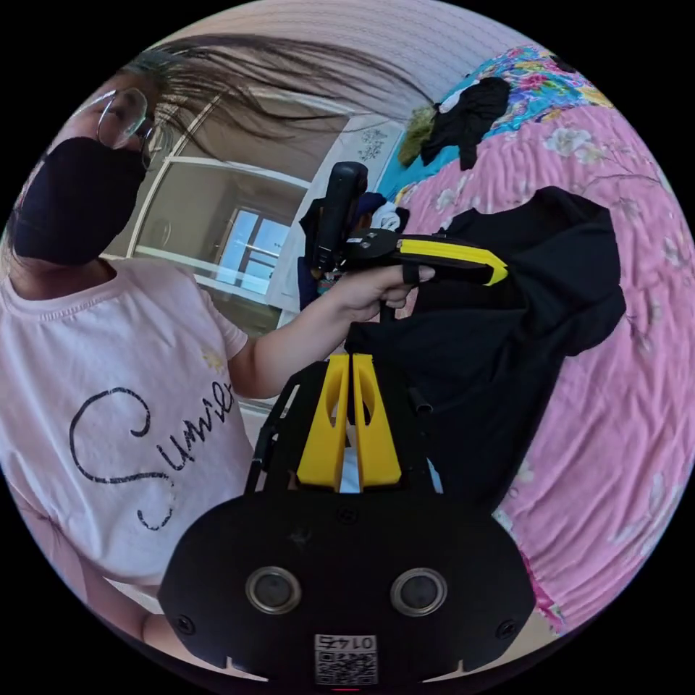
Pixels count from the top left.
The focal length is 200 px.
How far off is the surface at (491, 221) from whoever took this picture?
about 31.6 centimeters

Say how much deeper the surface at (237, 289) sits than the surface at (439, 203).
about 92.8 centimeters

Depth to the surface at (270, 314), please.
about 158.9 centimeters

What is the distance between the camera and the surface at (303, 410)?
about 8.2 centimeters

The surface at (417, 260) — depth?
about 17.1 centimeters

